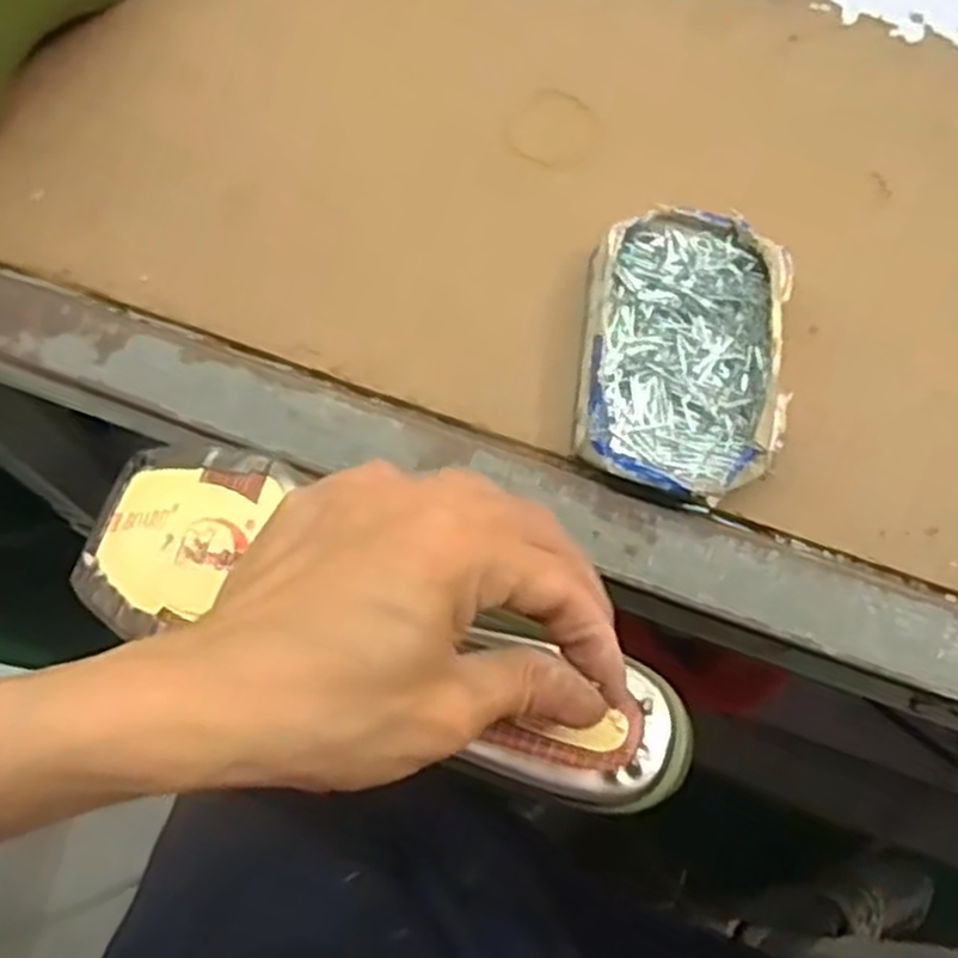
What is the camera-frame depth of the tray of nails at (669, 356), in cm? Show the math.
Opposite edges: (682, 209), (682, 499)
Real span parallel to the image plane ~ 12.4 cm
Span in the image = 499 - 209 = 290 px
Focal length ~ 960 px
Distance = focal length * real span / span in the image = 960 * 12.4 / 290 = 41.0 cm
